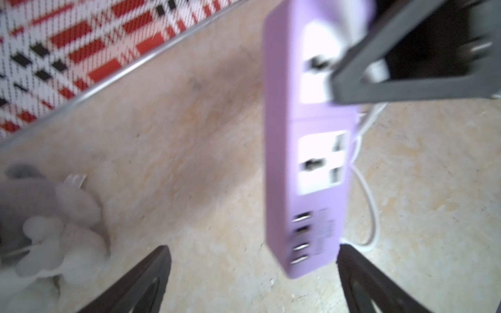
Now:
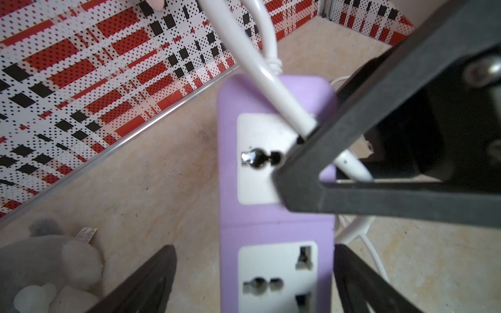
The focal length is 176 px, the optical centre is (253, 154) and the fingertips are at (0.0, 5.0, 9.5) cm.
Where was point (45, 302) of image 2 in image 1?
[55, 232]
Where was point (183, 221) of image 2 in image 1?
[182, 165]
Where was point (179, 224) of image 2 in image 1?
[178, 168]
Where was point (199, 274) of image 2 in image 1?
[203, 208]
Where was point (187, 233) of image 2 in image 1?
[187, 176]
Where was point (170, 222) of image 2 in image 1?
[169, 167]
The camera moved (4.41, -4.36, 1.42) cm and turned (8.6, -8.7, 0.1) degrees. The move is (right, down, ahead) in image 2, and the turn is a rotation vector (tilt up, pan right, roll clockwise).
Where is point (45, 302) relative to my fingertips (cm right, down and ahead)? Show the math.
In image 1: (55, 232)
Lens distortion: small
Without the rotation = (55, 232) rotated by (-8.6, 8.7, -0.1) degrees = (96, 252)
Shift in x = 96 - 45 = 51 px
Pixels from centre = 96 - 253 = -157 px
Depth = (focal length * move right - pixels from centre * move ahead) / shift = (176 * 4.41 - (-157) * 1.42) / 51 = (776.16 - (-222.94)) / 51 = 999.1 / 51 = 19.6 cm
Right of the camera ≈ -23.2 cm
Down from the camera ≈ 15.4 cm
From the fingertips = (right, down, depth) - fingertips = (-23.2, 15.4, 19.6) - (0.0, 5.0, 9.5) = (-23.2, 10.4, 10.1) cm
Between the fingers? no
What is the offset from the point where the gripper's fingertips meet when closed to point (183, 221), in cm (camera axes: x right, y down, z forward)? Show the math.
In image 1: (182, 165)
Lens distortion: small, but non-square pixels can throw off triangulation
Depth ≈ 30.7 cm
Right of the camera ≈ -12.2 cm
Down from the camera ≈ 10.8 cm
From the fingertips = (right, down, depth) - fingertips = (-12.2, 10.8, 30.7) - (0.0, 5.0, 9.5) = (-12.2, 5.8, 21.2) cm
Between the fingers? no
